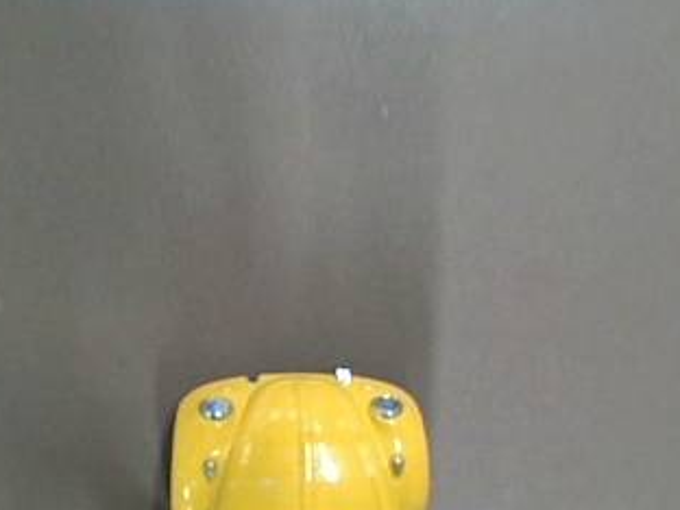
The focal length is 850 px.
Tell me the distance between the camera and the spot at pixel <434, 38>. Use cm. No need to be exact. Answer in JSON.
Answer: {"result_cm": 17}
Tell me the distance between the camera and the spot at pixel <94, 62>. Use cm. No need to be exact. Answer in JSON.
Answer: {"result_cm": 16}
Tell me the distance between the camera and the spot at pixel <16, 162>. Use cm. No need to be exact. Answer in JSON.
Answer: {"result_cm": 16}
Tell me the distance between the camera and the spot at pixel <467, 168>. Use cm. No need to be exact. Answer in JSON.
Answer: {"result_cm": 17}
Tell me the distance between the camera and the spot at pixel <310, 105>. Use cm. No need to be exact. Answer in JSON.
Answer: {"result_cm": 16}
Tell me the distance between the camera and the spot at pixel <559, 498>. Use cm. No need to be exact. Answer in JSON.
Answer: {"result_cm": 17}
